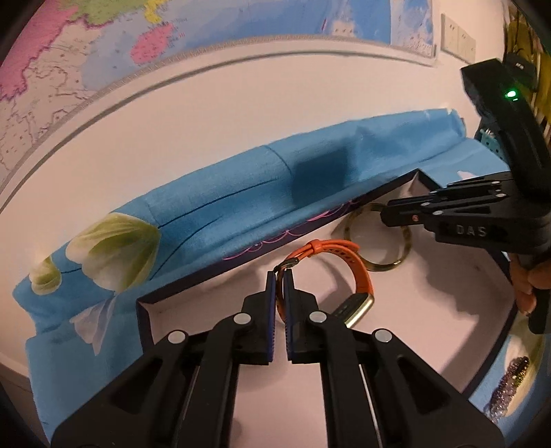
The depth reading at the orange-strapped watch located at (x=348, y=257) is 14.7 cm.
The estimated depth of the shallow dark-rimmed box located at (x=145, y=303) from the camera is 13.0 cm.
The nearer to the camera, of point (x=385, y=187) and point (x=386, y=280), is point (x=386, y=280).
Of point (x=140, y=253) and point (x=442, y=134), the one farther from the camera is point (x=442, y=134).
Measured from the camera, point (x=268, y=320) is 7.5 cm away.
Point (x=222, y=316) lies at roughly 14.4 cm from the camera.
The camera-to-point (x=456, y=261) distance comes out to 14.9 cm.
